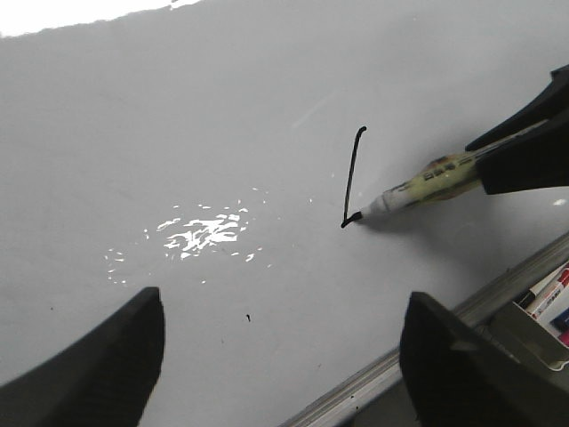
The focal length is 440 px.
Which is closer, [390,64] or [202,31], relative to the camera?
[202,31]

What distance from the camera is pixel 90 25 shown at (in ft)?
0.711

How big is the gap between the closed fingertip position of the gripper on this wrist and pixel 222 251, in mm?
122

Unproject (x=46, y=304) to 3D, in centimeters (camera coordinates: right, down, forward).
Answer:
(-10.8, 4.9, 20.0)

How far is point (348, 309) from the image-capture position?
0.261m

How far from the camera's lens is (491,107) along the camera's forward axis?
32.1cm

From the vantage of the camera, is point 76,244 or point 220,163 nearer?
point 76,244

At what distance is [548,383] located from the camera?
0.247ft

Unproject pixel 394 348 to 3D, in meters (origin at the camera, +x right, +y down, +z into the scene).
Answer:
(0.067, 0.094, 0.272)

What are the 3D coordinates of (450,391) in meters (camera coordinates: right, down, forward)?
(0.033, 0.039, 0.088)

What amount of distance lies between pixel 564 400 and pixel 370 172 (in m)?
0.210

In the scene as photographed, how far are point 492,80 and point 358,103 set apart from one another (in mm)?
119

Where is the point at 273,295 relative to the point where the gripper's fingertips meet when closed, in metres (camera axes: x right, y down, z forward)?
(-0.006, 0.022, 0.126)

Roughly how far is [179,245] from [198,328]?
4.3 centimetres

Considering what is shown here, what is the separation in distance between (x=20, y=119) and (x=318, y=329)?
18.6 cm

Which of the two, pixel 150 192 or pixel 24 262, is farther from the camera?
pixel 150 192

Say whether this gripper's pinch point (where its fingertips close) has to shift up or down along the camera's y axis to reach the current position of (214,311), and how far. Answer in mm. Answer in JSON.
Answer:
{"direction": "down", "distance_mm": 28}

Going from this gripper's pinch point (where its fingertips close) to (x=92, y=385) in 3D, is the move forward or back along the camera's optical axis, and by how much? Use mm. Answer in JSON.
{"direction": "back", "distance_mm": 43}

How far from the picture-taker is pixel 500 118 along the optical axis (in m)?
0.324

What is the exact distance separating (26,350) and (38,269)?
3.6 cm

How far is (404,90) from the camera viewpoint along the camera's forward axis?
290mm

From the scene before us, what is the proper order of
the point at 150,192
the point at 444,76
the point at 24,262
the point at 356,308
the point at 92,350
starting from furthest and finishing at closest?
1. the point at 444,76
2. the point at 356,308
3. the point at 150,192
4. the point at 24,262
5. the point at 92,350

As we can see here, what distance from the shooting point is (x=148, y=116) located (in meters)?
0.225

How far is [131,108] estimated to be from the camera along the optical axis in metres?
0.222

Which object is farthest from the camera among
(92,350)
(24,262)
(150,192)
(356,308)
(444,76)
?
(444,76)

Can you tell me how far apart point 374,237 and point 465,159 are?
0.072m

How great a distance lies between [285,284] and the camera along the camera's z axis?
0.246 metres
